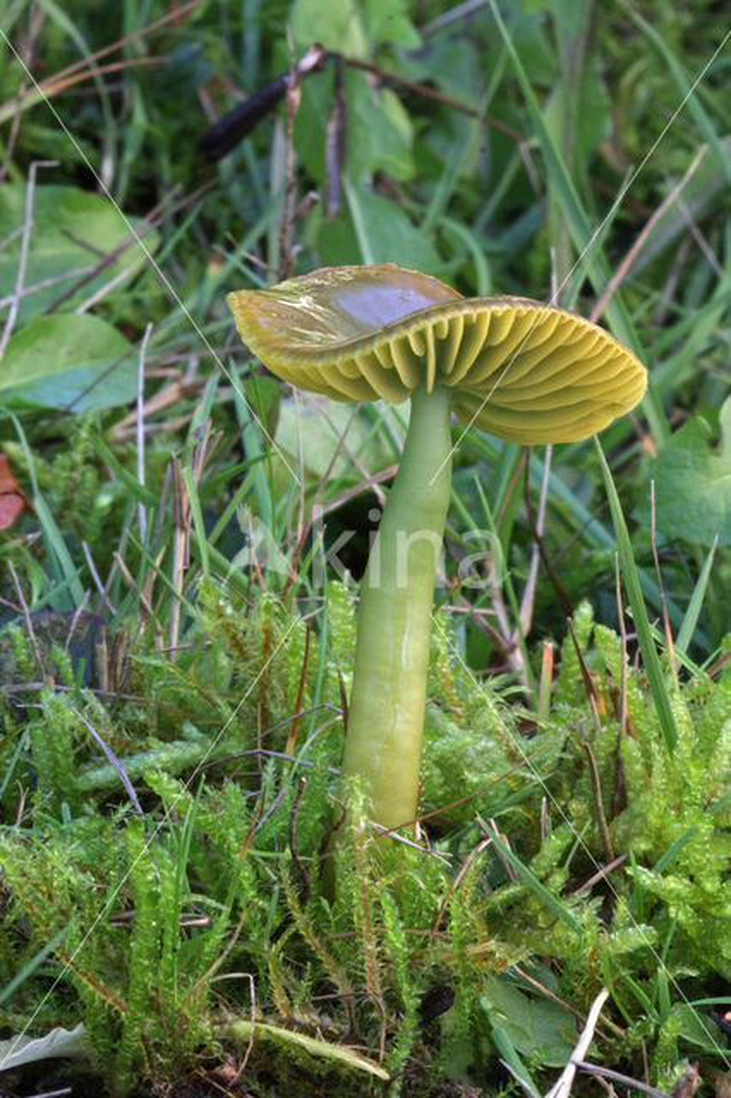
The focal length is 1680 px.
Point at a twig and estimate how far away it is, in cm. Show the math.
Pixel: (642, 239)
Edge pixels: (591, 319), (706, 146)
Size in the image = √((706 − 591)² + (319 − 146)²) = 208 px
Physical size ≈ 2.9 cm
Depth = focal length × physical size / size in the image = 1680 × 2.9 / 208 = 23.4 cm
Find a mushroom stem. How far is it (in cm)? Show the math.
Pixel: (398, 618)
Edge pixels: (374, 817), (436, 388)
Size in the image = √((436 − 374)² + (817 − 388)²) = 433 px
Physical size ≈ 4.1 cm
Depth = focal length × physical size / size in the image = 1680 × 4.1 / 433 = 15.9 cm
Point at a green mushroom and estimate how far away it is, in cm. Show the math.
Pixel: (438, 383)
Edge pixels: (381, 820), (443, 285)
Size in the image = √((443 − 381)² + (820 − 285)²) = 539 px
Physical size ≈ 5.0 cm
Depth = focal length × physical size / size in the image = 1680 × 5.0 / 539 = 15.6 cm
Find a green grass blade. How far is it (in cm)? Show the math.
Pixel: (695, 603)
Edge pixels: (680, 651), (716, 537)
Size in the image = √((716 − 680)² + (651 − 537)²) = 120 px
Physical size ≈ 1.3 cm
Depth = focal length × physical size / size in the image = 1680 × 1.3 / 120 = 18.2 cm
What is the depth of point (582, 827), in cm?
16.9
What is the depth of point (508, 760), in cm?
17.3
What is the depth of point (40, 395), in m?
0.245
